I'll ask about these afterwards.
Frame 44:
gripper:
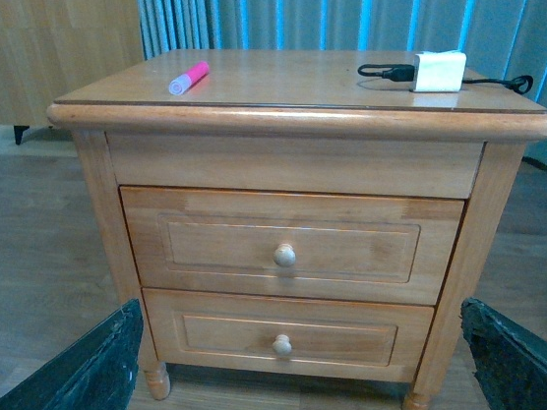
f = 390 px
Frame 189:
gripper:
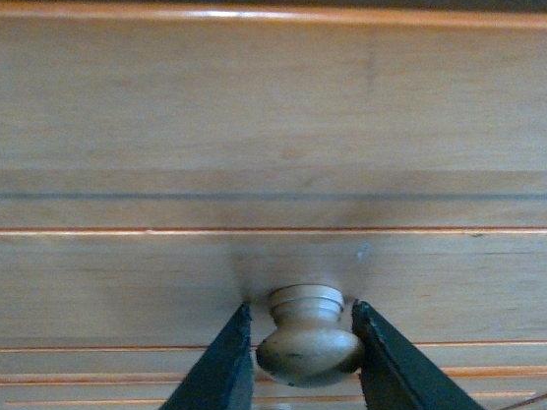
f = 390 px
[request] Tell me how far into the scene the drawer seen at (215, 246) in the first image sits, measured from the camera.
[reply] 464 mm
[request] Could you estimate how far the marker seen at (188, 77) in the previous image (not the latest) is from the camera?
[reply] 430 mm
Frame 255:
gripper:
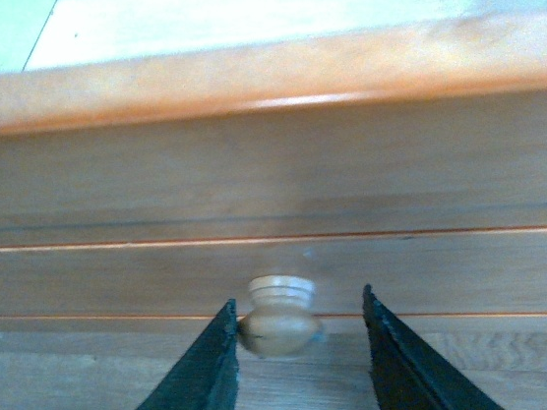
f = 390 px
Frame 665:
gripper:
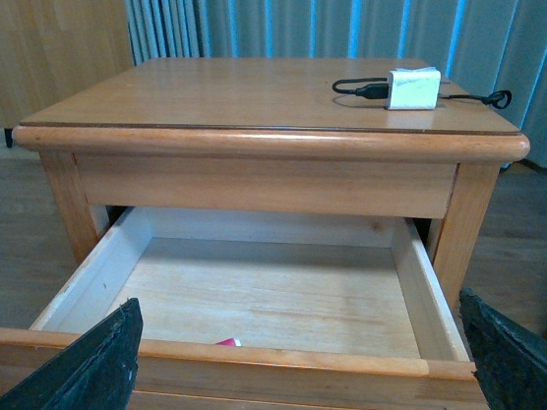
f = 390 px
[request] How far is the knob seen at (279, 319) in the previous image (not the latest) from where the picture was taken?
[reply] 99 mm
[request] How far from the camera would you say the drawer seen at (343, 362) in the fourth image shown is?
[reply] 248 mm
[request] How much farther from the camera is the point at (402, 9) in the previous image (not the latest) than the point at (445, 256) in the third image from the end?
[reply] 151 mm
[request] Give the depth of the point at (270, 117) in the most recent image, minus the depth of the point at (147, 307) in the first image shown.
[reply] -136 mm
